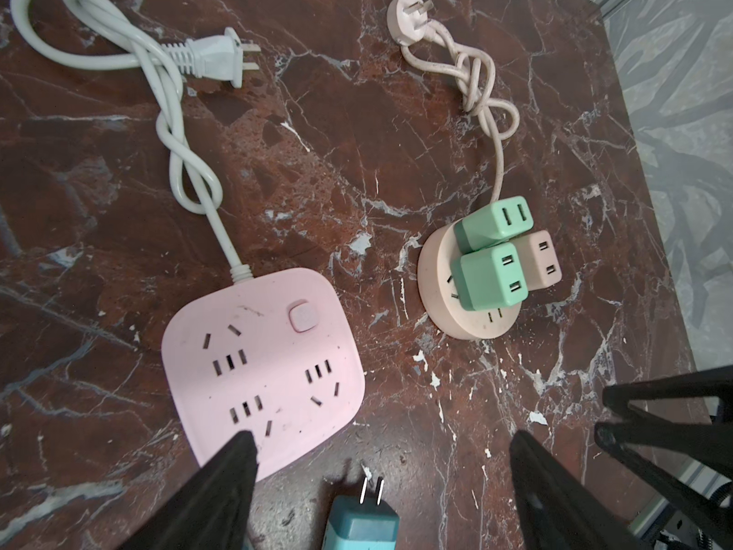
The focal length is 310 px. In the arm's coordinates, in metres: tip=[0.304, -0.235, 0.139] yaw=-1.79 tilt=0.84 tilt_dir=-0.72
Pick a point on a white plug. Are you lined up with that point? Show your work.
White plug: pixel (410, 21)
Spot straight below the gripper: (301, 407)
Error right in the image ~ 0.079 m
Error up in the image ~ 0.302 m
Image right, in the arm's axes = (cos(yaw), sin(yaw)) = (cos(-1.79), sin(-1.79)) = (-0.217, -0.976)
Image up, in the arm's axes = (-sin(yaw), cos(yaw)) = (0.976, -0.217)
Move = error right * image right + error up * image up = 0.079 * (-0.217, -0.976) + 0.302 * (0.976, -0.217) = (0.278, -0.143) m
Target = tip + move = (0.304, -0.235) + (0.278, -0.143) = (0.582, -0.378) m
Distance to move = sqrt(0.278**2 + (-0.143)**2) = 0.313 m
Lined up (within 0.02 m)? 0.313 >= 0.02, so no
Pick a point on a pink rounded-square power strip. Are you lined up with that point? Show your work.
Pink rounded-square power strip: pixel (260, 376)
Spot straight below the gripper: (301, 407)
Error right in the image ~ -0.023 m
Error up in the image ~ 0.016 m
Image right, in the arm's axes = (cos(yaw), sin(yaw)) = (cos(-1.79), sin(-1.79)) = (-0.217, -0.976)
Image up, in the arm's axes = (-sin(yaw), cos(yaw)) = (0.976, -0.217)
Move = error right * image right + error up * image up = -0.023 * (-0.217, -0.976) + 0.016 * (0.976, -0.217) = (0.021, 0.019) m
Target = tip + move = (0.304, -0.235) + (0.021, 0.019) = (0.325, -0.216) m
Distance to move = sqrt(0.021**2 + 0.019**2) = 0.028 m
Lined up (within 0.02 m)? 0.028 >= 0.02, so no
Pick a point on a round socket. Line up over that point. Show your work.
Round socket: pixel (465, 325)
Spot straight below the gripper: (301, 407)
Error right in the image ~ 0.129 m
Error up in the image ~ 0.048 m
Image right, in the arm's axes = (cos(yaw), sin(yaw)) = (cos(-1.79), sin(-1.79)) = (-0.217, -0.976)
Image up, in the arm's axes = (-sin(yaw), cos(yaw)) = (0.976, -0.217)
Move = error right * image right + error up * image up = 0.129 * (-0.217, -0.976) + 0.048 * (0.976, -0.217) = (0.019, -0.136) m
Target = tip + move = (0.304, -0.235) + (0.019, -0.136) = (0.323, -0.371) m
Distance to move = sqrt(0.019**2 + (-0.136)**2) = 0.137 m
Lined up to begin with (within 0.02 m)? 0.137 >= 0.02, so no
